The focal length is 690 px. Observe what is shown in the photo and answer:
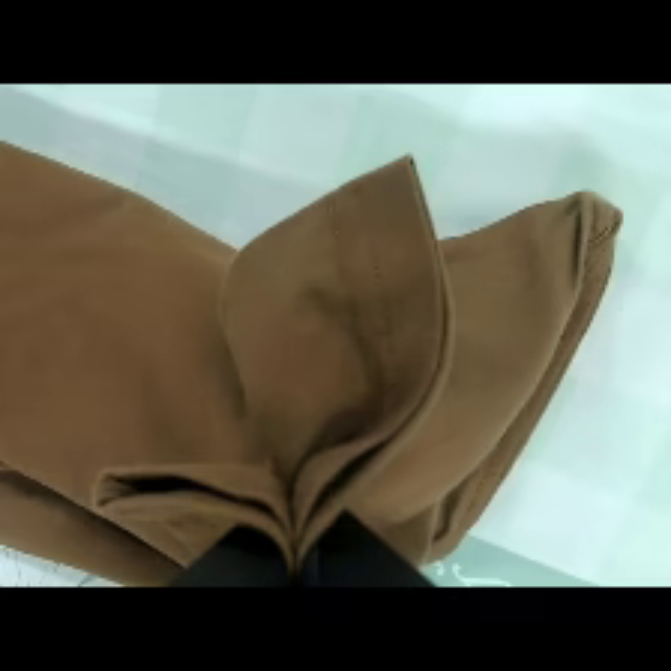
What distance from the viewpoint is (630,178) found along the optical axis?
25.7 cm

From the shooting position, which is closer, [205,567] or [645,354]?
[205,567]

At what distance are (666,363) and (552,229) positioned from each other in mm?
71

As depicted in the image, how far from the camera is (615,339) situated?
0.267m

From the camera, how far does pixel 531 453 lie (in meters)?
0.283

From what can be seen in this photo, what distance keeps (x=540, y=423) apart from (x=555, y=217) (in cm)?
8.3

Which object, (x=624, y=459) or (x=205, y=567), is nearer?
(x=205, y=567)

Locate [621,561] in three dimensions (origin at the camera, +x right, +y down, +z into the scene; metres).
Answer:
(0.137, 0.078, 0.286)

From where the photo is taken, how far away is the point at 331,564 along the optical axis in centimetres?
14.3

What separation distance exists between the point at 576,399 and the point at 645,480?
0.141 feet

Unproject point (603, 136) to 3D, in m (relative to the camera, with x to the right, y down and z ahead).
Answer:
(0.116, -0.088, 0.256)

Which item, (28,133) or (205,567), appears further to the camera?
(28,133)

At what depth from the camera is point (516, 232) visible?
250 millimetres

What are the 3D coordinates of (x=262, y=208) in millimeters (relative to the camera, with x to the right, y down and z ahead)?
(-12, -68, 285)

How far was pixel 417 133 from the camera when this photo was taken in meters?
0.268

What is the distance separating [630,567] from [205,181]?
23.9 centimetres

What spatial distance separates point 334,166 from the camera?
0.276 meters

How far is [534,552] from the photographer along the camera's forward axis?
0.292 m

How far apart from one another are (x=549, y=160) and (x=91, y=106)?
0.614 ft

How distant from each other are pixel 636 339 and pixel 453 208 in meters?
0.087

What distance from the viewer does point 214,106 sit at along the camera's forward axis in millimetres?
280
